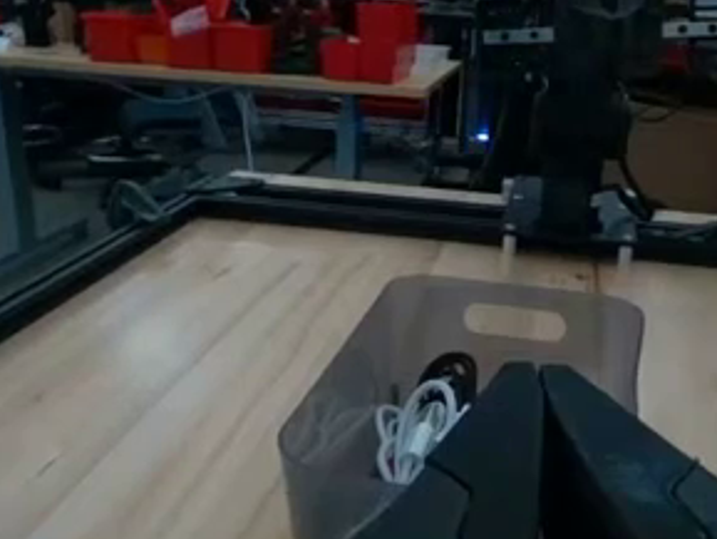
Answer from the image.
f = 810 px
(1) dist the spot at (x=576, y=316) to the spot at (x=125, y=311)? In cm, please. Roughly is fine. Digits only.
Solution: 34
(2) dist the spot at (x=472, y=294) to the spot at (x=26, y=326)? In cm, please. Roughly is fine. Digits only.
Solution: 33
(3) dist the spot at (x=482, y=418) to the spot at (x=8, y=13)? In cm, please. Roughly is fine. Digits only.
Solution: 310
(4) Which is the closer of the two, the spot at (x=472, y=294) or the spot at (x=33, y=117)?
Solution: spot at (x=472, y=294)
